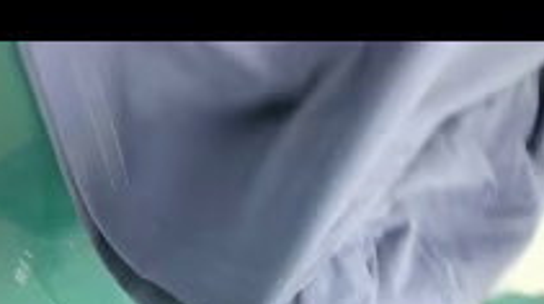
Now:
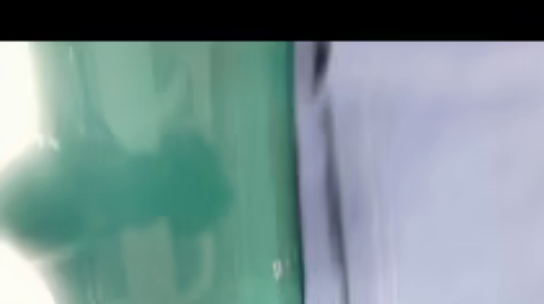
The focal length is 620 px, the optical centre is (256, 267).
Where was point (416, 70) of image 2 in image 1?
out of view
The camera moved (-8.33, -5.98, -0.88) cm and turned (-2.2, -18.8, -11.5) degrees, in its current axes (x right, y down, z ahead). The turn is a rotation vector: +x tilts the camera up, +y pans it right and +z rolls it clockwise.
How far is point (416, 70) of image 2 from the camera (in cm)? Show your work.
Same point in image 1: out of view, so can't triangulate
Depth ≈ 25.0 cm
